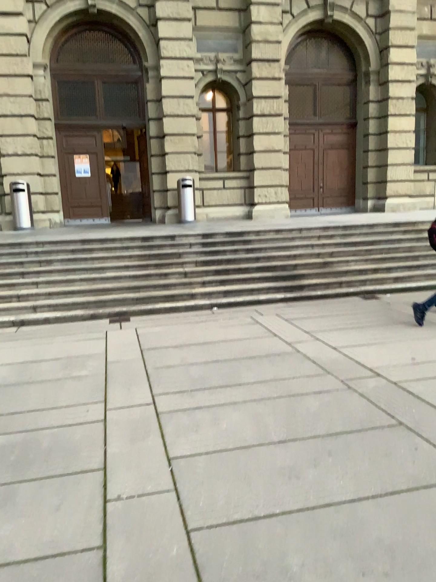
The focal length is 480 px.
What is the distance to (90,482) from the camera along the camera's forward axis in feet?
9.23

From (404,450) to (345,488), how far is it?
0.62m

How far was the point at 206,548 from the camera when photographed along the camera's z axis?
223 centimetres

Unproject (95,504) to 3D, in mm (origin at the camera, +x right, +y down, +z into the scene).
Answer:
(-655, 1183, 2594)

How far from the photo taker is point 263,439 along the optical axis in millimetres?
3256

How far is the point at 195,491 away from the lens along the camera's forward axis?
2.68m

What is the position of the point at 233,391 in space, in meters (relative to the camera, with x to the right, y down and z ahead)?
(0.14, 0.91, 4.11)

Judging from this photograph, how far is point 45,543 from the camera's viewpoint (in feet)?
7.58

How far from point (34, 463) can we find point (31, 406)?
3.26 ft

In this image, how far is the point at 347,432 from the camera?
330 centimetres

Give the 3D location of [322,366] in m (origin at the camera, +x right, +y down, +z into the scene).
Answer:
(1.02, 0.78, 4.64)

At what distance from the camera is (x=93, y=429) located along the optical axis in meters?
3.49

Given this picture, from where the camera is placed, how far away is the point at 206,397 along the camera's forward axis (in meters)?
3.98

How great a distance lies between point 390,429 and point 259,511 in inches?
51.0

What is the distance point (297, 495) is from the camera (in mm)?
2605
